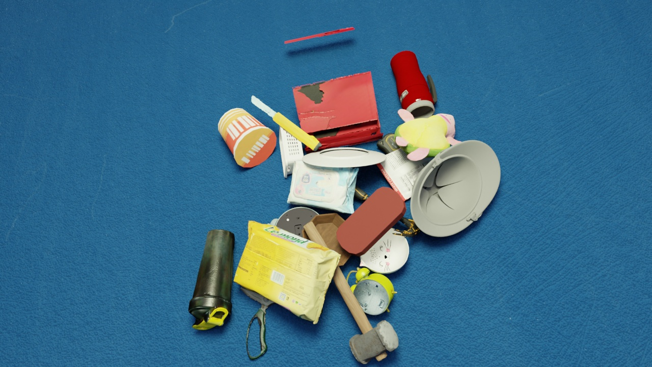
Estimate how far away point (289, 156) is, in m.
1.21
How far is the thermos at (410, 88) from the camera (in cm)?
129.0
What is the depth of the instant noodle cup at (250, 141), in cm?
124.5
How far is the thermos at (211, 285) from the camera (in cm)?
107.9
